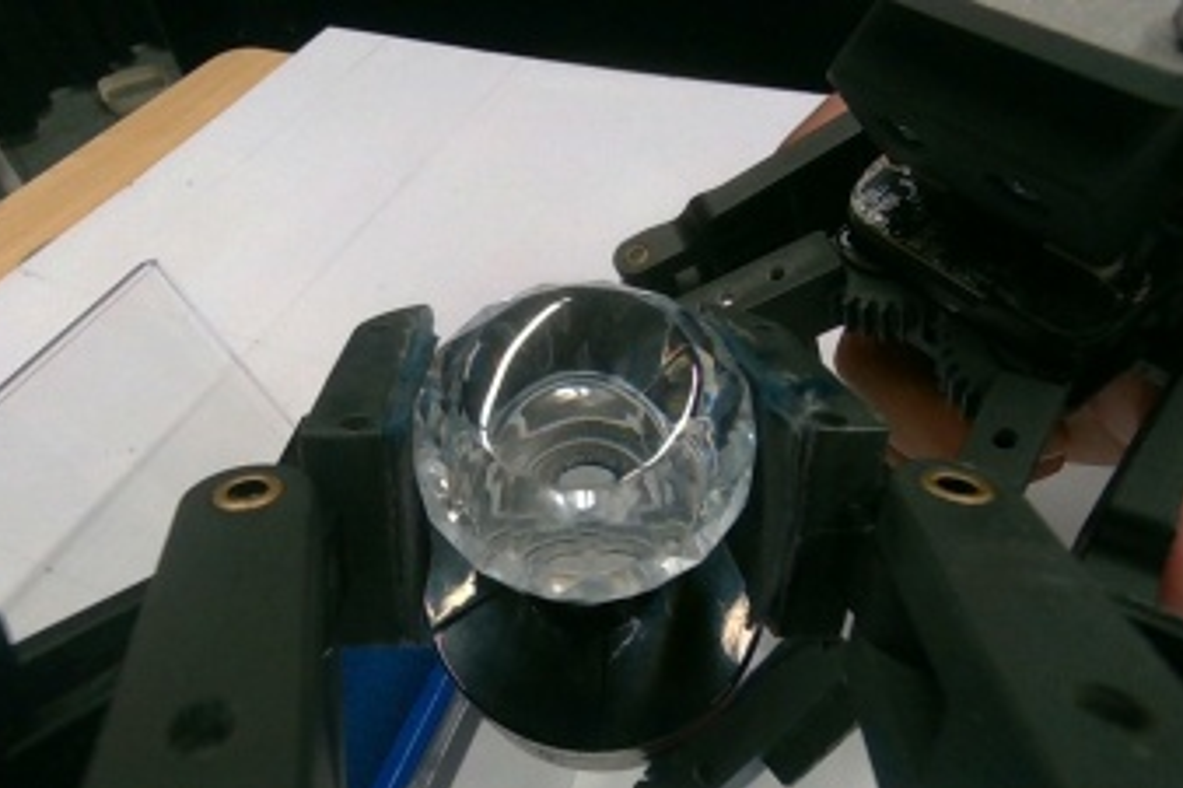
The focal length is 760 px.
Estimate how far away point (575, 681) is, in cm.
10.3
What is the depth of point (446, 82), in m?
0.47
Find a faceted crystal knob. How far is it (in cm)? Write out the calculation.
Location: (582, 439)
Edge pixels: (584, 285), (584, 600)
Size in the image = 600 − 285 = 315 px
Physical size ≈ 3.9 cm
Depth = focal length × physical size ÷ size in the image = 760 × 3.9 ÷ 315 = 9.4 cm
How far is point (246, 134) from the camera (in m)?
0.45
